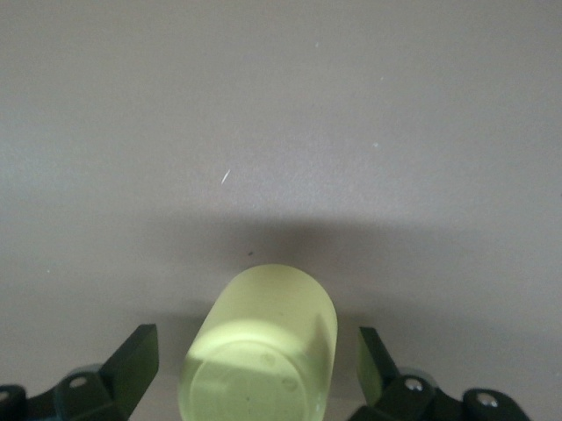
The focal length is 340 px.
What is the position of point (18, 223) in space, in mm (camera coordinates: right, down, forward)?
(-172, 7, 219)

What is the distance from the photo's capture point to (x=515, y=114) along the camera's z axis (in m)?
0.194

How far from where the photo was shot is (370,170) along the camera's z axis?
0.657ft

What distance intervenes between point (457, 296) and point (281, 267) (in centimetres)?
10.3

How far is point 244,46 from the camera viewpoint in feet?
0.680

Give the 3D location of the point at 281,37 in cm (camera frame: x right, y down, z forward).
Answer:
(-0.1, -10.6, 20.5)

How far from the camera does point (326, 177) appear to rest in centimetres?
20.2

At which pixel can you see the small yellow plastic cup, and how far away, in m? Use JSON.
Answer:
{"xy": [260, 351], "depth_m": 0.121}

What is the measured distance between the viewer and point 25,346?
0.218m

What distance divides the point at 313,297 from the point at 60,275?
0.165 meters

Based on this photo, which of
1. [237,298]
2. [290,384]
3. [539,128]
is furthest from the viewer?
[539,128]

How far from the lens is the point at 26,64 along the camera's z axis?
0.219m

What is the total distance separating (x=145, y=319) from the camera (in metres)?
0.211

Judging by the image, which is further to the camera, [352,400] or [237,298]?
[352,400]

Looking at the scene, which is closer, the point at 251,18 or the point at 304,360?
the point at 304,360

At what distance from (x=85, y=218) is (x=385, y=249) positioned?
18.8 centimetres

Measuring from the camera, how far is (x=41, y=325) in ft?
0.712
